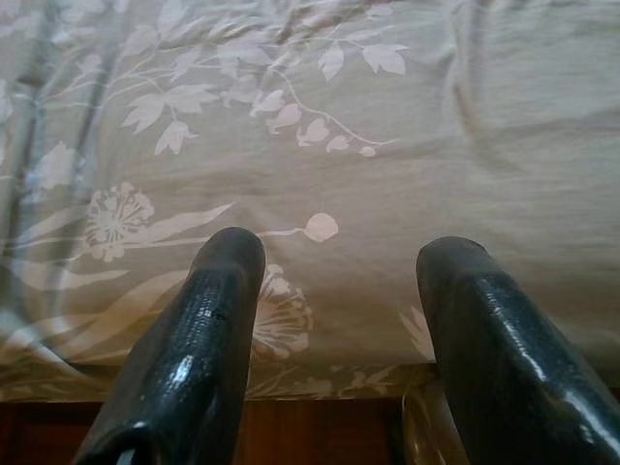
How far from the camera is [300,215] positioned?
0.260 m

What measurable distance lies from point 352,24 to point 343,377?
291mm

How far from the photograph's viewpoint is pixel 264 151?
28.2cm

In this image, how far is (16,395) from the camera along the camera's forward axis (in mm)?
299

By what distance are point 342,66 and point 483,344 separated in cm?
28.1

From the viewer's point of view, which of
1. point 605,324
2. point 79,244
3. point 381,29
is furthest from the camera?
point 381,29

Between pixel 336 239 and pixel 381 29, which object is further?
pixel 381 29

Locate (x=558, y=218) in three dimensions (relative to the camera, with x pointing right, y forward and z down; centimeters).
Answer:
(15.4, 23.9, -0.9)

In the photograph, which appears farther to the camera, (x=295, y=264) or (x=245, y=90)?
(x=245, y=90)

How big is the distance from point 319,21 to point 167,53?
0.132 m

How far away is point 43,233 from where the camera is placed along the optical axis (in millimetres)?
278

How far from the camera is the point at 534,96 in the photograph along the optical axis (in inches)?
10.80

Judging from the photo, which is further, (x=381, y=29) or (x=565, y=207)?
(x=381, y=29)

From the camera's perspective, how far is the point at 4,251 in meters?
0.274

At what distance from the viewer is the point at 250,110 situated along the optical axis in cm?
29.7

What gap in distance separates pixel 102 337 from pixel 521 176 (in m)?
0.303

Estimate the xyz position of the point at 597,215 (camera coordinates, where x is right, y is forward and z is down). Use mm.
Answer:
(177, 237, -11)

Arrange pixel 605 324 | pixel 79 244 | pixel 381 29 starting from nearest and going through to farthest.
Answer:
pixel 605 324 → pixel 79 244 → pixel 381 29

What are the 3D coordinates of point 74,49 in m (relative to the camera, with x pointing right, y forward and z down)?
(-0.209, 0.340, -0.162)

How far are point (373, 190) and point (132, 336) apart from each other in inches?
7.56

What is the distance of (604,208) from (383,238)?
0.138 m

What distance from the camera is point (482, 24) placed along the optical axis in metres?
0.304

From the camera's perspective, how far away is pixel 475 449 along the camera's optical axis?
7.4 centimetres
